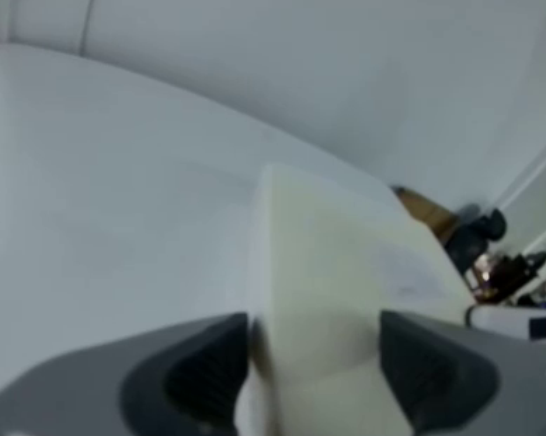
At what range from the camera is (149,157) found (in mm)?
225

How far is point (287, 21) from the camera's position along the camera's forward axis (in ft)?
1.135

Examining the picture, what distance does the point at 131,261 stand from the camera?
0.147m

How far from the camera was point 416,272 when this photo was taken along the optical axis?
12.3cm

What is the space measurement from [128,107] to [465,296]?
464 millimetres

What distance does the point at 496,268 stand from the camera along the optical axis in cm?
189.8

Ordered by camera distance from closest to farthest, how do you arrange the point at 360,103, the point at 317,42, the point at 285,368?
the point at 285,368 → the point at 317,42 → the point at 360,103

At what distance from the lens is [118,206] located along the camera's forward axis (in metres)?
0.171

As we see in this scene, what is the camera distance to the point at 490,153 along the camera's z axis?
1.928 feet

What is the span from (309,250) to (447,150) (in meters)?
0.812

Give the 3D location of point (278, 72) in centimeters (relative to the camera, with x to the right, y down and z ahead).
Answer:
(0.1, -33.1, 42.4)

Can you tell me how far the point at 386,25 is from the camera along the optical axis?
0.333 meters

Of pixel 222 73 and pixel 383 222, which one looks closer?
pixel 383 222

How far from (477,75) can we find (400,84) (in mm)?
297

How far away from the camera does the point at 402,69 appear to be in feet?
1.325

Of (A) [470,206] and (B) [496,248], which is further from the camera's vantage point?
(B) [496,248]

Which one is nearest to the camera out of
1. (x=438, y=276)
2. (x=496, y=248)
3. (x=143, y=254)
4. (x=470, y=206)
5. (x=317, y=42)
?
(x=438, y=276)

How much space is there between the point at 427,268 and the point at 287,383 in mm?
127

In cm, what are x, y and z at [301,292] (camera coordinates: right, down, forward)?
(1.3, 3.7, 10.0)

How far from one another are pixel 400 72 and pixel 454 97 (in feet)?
0.742

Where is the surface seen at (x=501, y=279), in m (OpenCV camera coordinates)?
(2.835, 0.846, 1.679)

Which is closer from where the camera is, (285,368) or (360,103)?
(285,368)

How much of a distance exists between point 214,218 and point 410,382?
194 mm
